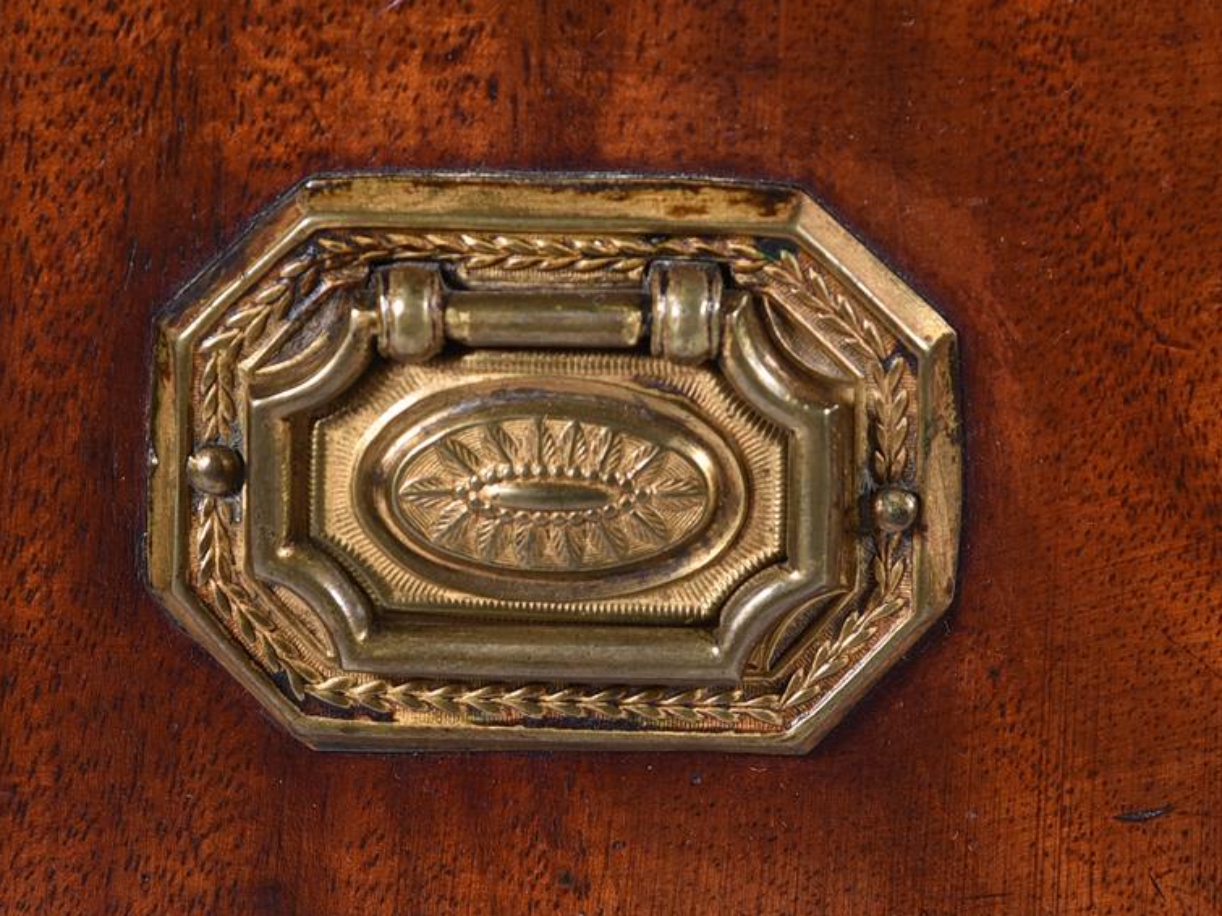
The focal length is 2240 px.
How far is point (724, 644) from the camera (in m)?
0.212
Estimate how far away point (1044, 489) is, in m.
0.212
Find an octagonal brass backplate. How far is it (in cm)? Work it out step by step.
Position in the image: (552, 465)
Edges: (154, 452), (958, 471)
Size in pixels = √((958 − 154)² + (471 − 452)²) = 804 px
True size ≈ 7.5 cm
Distance = focal length × true size ÷ size in pixels = 2240 × 7.5 ÷ 804 = 20.9 cm
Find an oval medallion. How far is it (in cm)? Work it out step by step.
Position in the image: (552, 486)
Edges: (368, 478), (742, 492)
Size in pixels = √((742 − 368)² + (492 − 478)²) = 374 px
True size ≈ 3.5 cm
Distance = focal length × true size ÷ size in pixels = 2240 × 3.5 ÷ 374 = 21.0 cm
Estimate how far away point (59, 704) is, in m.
0.214
